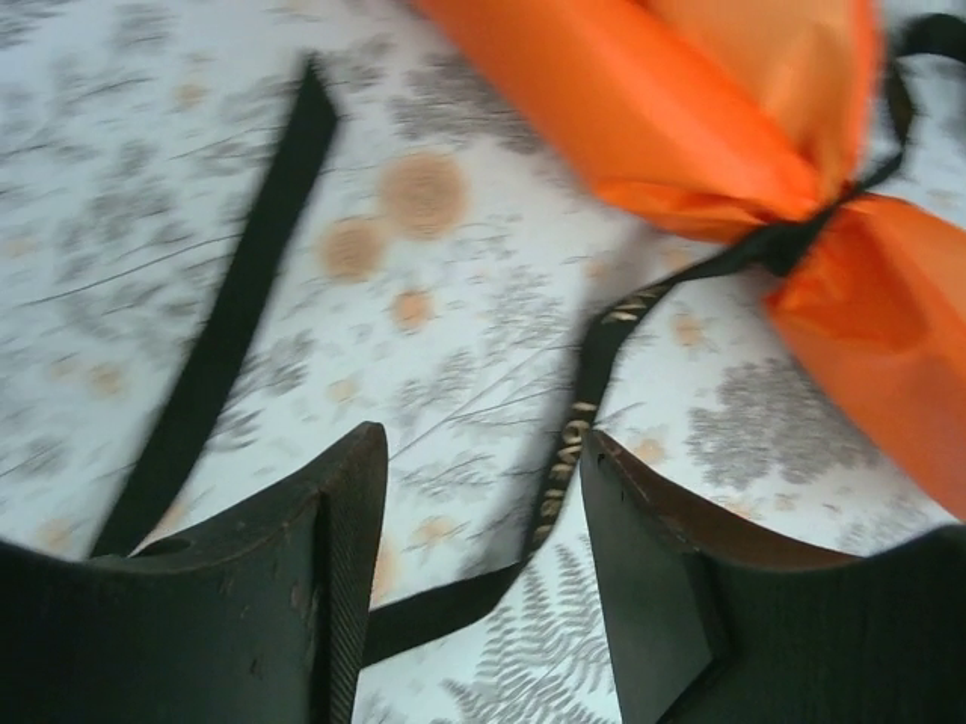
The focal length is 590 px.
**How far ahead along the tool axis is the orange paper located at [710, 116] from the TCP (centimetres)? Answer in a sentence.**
Along where the gripper points, the separation between its tips and the orange paper located at [710, 116] is 13.1 cm.

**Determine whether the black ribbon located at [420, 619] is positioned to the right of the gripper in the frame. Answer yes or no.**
No.

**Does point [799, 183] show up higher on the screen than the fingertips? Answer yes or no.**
Yes.

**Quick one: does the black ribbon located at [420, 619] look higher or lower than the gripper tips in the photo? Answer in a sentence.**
The black ribbon located at [420, 619] is lower in the photo.

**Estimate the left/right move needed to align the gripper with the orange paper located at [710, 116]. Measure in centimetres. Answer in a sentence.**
Seen from the wrist camera, the orange paper located at [710, 116] is offset from the fingertips by 8.4 cm to the right.

